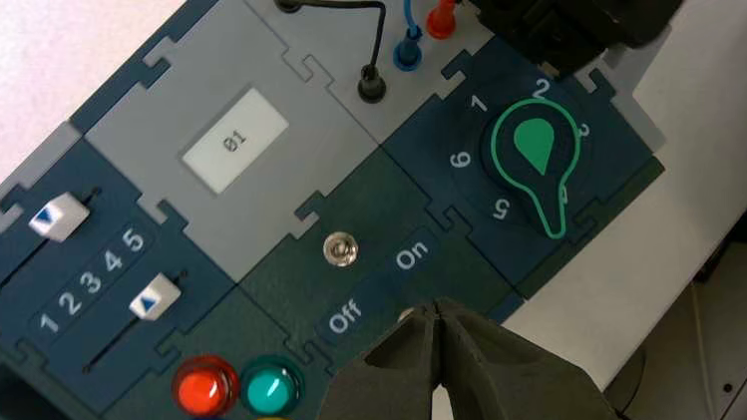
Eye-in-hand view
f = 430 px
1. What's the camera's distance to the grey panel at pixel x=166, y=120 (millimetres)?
205 mm
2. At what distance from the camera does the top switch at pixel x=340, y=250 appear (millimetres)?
217 mm
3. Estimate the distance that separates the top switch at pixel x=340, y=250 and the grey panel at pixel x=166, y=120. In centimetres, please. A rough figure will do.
10 cm
